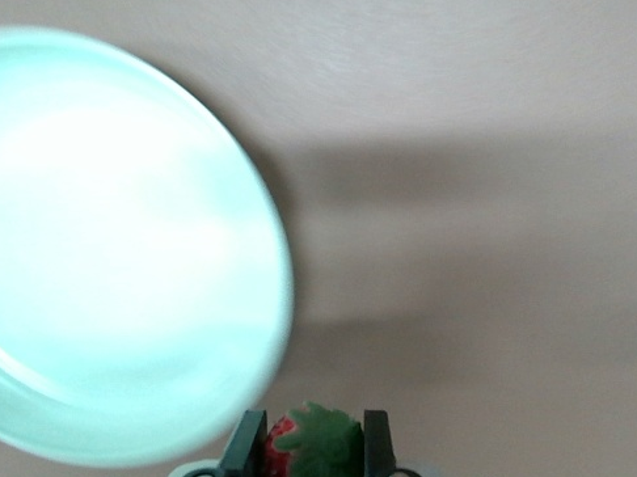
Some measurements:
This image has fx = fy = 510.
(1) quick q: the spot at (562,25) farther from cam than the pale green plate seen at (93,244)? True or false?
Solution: False.
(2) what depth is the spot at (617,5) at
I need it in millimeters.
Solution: 197 millimeters.
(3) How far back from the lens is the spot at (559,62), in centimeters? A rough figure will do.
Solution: 20 centimeters.
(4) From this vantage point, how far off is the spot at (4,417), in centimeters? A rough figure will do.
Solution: 26 centimeters.
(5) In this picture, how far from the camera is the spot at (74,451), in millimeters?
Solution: 254 millimeters.
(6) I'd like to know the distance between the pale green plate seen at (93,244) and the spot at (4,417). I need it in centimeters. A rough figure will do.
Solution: 10 centimeters.
